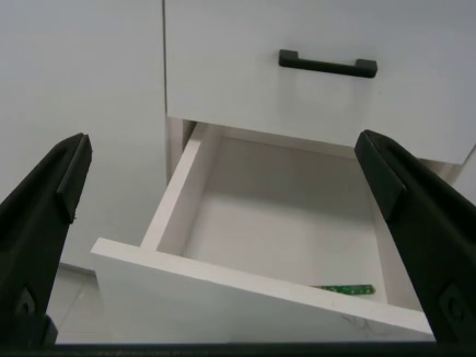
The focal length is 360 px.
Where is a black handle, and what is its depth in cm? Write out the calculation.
Position in the image: (327, 65)
Opposite edges: (278, 57), (377, 70)
Size in the image = √((377 − 278)² + (70 − 57)²) = 100 px
True size ≈ 10.2 cm
Distance = focal length × true size / size in the image = 360 × 10.2 / 100 = 36.7 cm
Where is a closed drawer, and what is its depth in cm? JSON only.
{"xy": [289, 30], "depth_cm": 38.2}
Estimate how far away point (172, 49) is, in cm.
42.5
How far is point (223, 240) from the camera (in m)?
0.549
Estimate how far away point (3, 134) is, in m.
0.574
